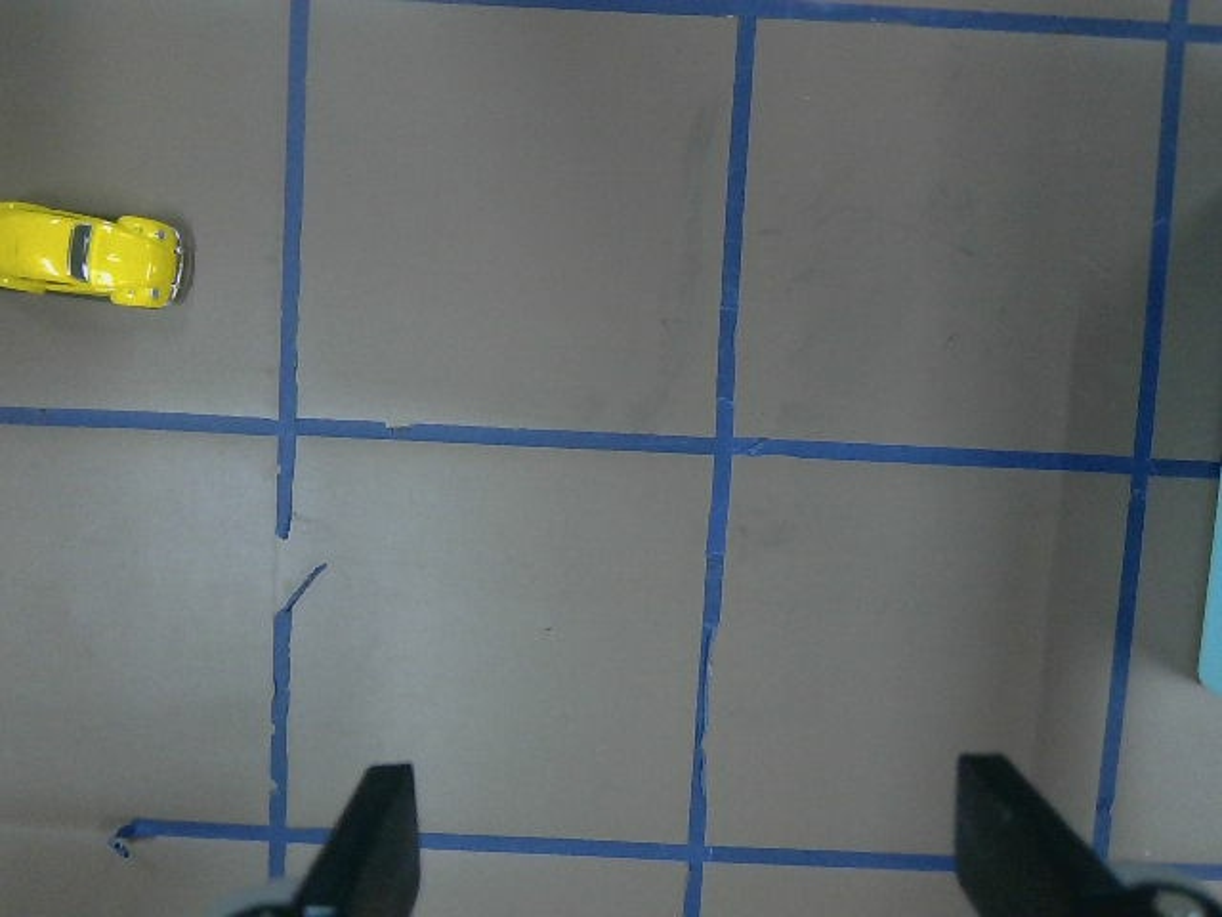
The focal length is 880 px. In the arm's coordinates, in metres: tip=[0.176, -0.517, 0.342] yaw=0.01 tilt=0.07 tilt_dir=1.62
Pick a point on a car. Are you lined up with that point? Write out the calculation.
Car: pixel (128, 258)
Spot straight below the gripper: (641, 548)
Offset right in the image ≈ -0.268 m
Offset up in the image ≈ 0.164 m
Image right, in the arm's axes = (cos(yaw), sin(yaw)) = (cos(0.01), sin(0.01)) = (1.000, 0.010)
Image up, in the arm's axes = (-sin(yaw), cos(yaw)) = (-0.010, 1.000)
Move = offset right · image right + offset up · image up = -0.268 · (1.000, 0.010) + 0.164 · (-0.010, 1.000) = (-0.270, 0.161) m
Goal = tip + move = (0.176, -0.517) + (-0.270, 0.161) = (-0.094, -0.356) m
Length of the move = √((-0.270)² + 0.161²) = 0.314 m
Lined up (within 0.02 m)? 0.314 ≥ 0.02, so no
